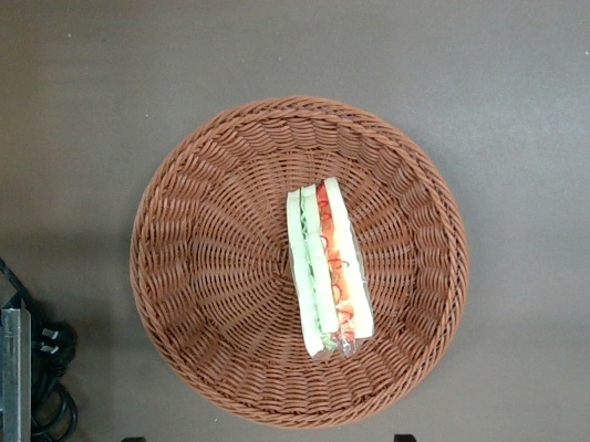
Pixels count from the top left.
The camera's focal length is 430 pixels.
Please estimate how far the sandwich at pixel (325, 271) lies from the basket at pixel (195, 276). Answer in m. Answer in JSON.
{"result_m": 0.164}
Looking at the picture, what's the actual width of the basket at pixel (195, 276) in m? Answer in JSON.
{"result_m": 0.290}
